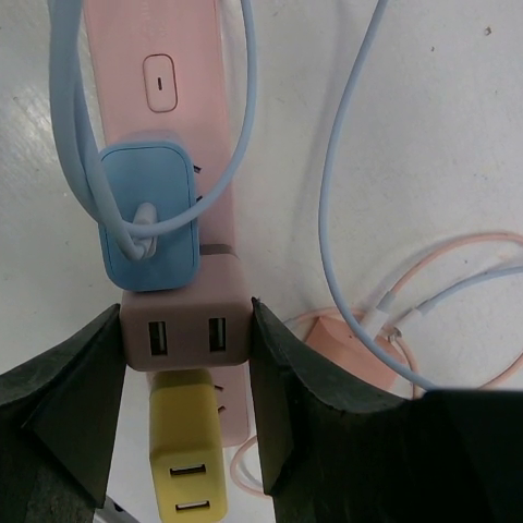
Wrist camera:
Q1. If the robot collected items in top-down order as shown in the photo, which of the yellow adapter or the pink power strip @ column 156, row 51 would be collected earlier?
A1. the pink power strip

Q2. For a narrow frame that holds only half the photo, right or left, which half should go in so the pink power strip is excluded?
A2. right

